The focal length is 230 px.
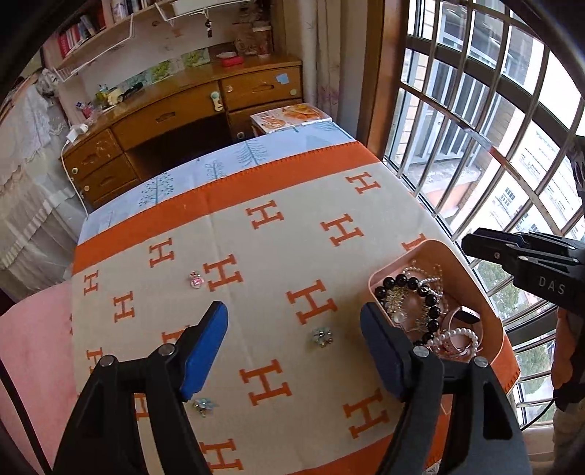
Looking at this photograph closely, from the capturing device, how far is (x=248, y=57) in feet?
2.625

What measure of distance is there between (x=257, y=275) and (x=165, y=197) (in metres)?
0.254

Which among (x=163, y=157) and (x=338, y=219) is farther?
(x=163, y=157)

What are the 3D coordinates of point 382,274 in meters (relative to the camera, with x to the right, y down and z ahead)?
(0.105, 0.031, 0.242)

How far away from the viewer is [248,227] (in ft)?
1.052

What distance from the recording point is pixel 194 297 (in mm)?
268

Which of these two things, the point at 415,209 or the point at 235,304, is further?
the point at 415,209

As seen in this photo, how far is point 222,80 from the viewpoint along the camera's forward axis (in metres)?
0.665

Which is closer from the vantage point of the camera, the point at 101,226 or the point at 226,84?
the point at 101,226

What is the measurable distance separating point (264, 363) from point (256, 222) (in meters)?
0.194

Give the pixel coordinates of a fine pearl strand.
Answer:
[429, 279]

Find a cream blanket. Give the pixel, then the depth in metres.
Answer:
(293, 256), 0.291 metres

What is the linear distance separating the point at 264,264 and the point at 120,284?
0.242 meters

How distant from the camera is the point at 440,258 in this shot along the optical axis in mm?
246

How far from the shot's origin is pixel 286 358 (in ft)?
0.740

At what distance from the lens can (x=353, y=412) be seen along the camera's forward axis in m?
0.187

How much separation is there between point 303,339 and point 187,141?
3.497 ft

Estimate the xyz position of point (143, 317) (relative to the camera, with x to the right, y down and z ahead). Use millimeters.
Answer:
(-206, 98, 253)

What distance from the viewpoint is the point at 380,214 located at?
0.319 meters
